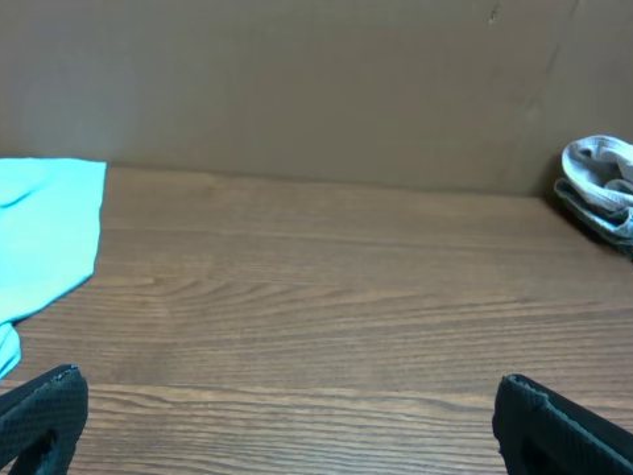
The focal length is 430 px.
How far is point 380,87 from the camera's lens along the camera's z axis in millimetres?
560

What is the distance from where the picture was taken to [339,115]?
57.7cm

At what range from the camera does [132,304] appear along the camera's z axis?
13.97 inches

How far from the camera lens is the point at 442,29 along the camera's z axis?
525 millimetres

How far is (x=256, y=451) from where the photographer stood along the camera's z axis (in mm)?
257

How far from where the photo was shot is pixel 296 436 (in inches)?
10.64

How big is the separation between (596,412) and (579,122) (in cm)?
44.3

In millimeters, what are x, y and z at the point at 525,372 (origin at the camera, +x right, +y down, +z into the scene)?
(165, 107, 346)

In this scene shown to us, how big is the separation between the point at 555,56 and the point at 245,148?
0.419 m

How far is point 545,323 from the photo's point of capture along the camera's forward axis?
0.403 meters

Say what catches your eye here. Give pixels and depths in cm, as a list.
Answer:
- cardboard wall [293, 79]: 54.6 cm

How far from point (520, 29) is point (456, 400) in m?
0.457

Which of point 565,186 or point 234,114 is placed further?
point 565,186

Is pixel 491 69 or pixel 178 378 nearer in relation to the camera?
pixel 178 378

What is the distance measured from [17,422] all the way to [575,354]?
41.2cm

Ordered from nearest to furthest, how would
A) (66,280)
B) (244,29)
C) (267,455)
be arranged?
(267,455) < (66,280) < (244,29)

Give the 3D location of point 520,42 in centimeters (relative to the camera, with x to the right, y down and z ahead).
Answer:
(25.2, -24.2, 54.3)

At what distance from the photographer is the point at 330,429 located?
10.93 inches
